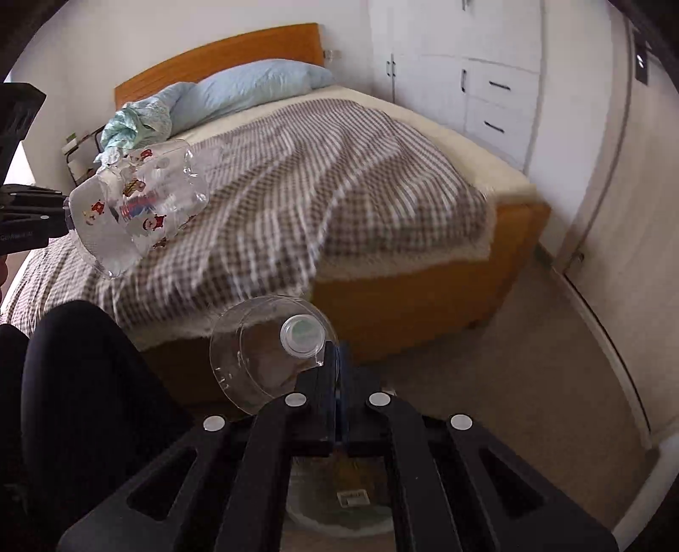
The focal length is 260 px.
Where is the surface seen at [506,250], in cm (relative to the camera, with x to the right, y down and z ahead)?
(33.1, -6.2, 43.4)

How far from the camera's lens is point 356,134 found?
1.897ft

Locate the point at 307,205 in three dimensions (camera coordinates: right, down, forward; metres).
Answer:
(-0.042, -0.103, 0.342)

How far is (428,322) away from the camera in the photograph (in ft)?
1.782

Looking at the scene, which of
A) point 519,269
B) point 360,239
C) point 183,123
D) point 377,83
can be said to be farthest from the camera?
point 377,83

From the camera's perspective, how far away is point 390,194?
35.9 centimetres

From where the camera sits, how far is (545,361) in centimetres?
58.3

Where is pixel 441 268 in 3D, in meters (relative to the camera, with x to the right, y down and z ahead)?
(0.168, -0.022, 0.402)

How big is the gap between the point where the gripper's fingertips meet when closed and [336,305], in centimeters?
26.3

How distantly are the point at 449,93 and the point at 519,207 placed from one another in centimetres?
110.2

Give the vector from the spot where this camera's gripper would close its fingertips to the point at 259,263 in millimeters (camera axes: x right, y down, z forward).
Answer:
(-95, -58, 177)

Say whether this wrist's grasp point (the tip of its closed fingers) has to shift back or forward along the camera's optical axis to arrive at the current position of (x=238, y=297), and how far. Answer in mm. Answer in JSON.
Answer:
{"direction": "forward", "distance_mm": 183}

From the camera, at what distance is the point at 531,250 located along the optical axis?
1.539 ft

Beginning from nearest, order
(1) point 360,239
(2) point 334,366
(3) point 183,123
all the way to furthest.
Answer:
(2) point 334,366, (1) point 360,239, (3) point 183,123

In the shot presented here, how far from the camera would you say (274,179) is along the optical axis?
43.2cm

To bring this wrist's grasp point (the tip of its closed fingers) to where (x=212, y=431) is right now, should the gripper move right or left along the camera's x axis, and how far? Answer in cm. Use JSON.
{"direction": "left", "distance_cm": 3.7}

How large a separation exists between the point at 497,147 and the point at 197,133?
1.389m

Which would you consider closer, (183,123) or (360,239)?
(360,239)

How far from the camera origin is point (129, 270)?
29.6 cm

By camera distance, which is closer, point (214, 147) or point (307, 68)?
point (214, 147)

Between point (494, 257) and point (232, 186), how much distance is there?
507 mm

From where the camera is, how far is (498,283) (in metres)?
0.528

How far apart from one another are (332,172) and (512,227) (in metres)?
0.337

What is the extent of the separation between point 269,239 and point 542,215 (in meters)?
0.520

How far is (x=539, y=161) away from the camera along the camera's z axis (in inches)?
27.64

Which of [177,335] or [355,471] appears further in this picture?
[355,471]

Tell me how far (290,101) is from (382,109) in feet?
1.974
